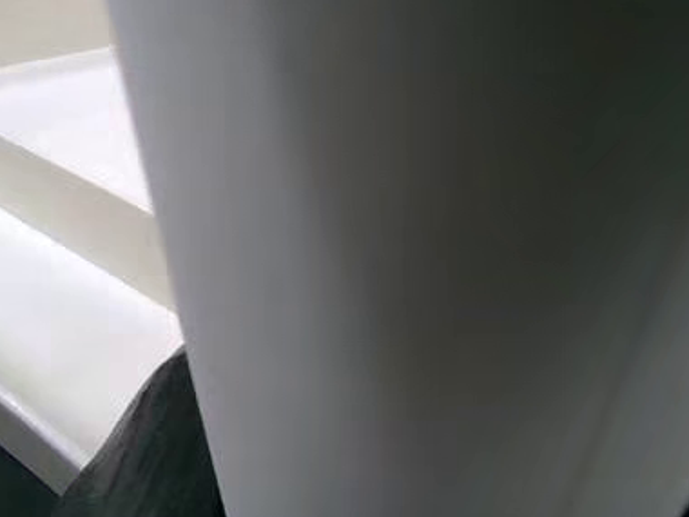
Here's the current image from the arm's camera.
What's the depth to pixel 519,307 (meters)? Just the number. 0.051
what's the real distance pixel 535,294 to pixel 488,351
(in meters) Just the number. 0.006
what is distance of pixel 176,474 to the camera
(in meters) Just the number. 0.061
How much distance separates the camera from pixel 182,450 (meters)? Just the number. 0.062
